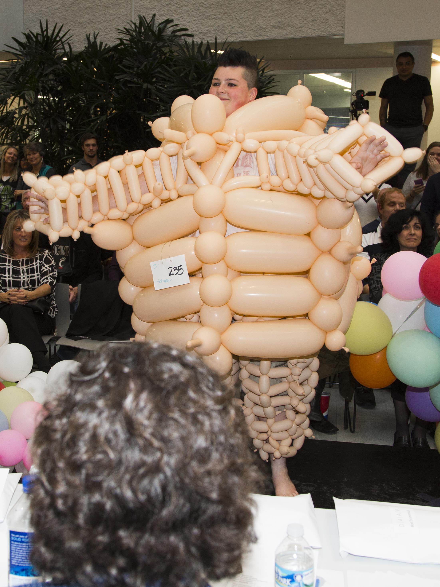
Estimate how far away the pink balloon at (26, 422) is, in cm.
261.9
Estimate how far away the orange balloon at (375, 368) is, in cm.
301.6
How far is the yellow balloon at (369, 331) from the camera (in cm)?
286.3
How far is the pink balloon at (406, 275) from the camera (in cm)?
285.4
